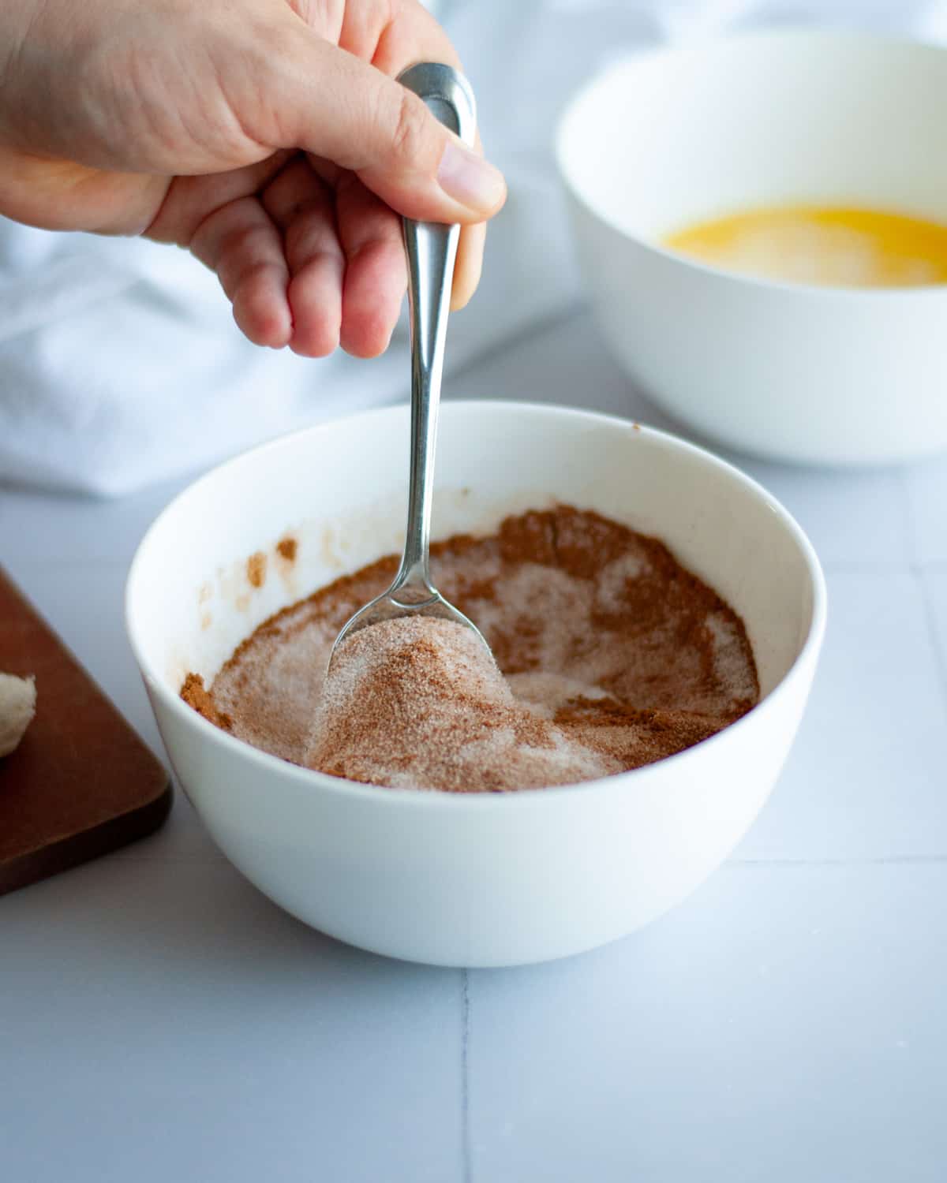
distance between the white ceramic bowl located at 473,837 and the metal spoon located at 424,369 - 12 cm
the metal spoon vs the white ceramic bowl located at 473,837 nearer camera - the white ceramic bowl
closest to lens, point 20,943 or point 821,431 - point 20,943
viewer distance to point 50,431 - 59 cm
